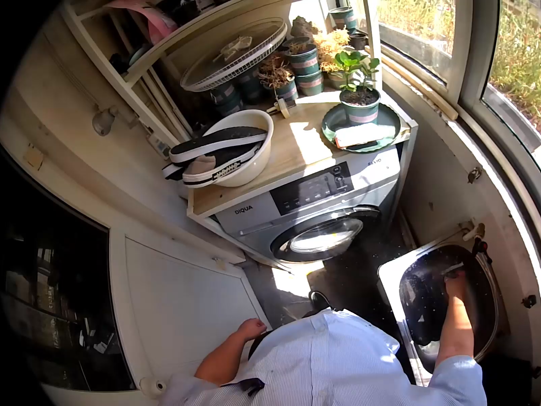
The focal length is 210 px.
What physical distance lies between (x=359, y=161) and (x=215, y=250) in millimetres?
985

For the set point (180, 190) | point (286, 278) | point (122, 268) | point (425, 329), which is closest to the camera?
point (425, 329)

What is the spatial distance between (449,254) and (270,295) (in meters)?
1.16

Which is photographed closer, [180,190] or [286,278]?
[180,190]

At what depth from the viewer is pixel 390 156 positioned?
526 millimetres

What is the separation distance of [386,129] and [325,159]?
7.18 inches

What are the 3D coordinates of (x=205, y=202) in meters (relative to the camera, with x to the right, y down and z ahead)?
(-0.188, -0.003, 0.580)

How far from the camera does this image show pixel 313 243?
97.7cm

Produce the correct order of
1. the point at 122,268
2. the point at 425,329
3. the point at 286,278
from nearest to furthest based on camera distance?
the point at 425,329, the point at 122,268, the point at 286,278

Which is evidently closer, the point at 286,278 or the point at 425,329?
the point at 425,329

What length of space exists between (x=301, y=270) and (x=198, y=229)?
71.1cm

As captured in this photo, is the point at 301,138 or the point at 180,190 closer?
the point at 301,138

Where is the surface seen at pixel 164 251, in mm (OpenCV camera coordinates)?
(-496, 216, 855)

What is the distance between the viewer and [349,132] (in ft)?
1.51

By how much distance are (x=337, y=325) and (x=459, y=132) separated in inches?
20.72

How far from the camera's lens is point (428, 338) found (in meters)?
0.42

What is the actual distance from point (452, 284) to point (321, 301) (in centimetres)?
89.2

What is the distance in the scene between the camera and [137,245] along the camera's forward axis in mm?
703

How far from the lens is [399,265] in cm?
52.1

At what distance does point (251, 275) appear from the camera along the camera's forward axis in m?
1.47

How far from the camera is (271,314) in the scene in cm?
126.5

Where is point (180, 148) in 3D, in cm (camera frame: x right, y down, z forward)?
(-20.9, -12.3, 43.3)

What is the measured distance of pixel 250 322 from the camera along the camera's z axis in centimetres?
58.4
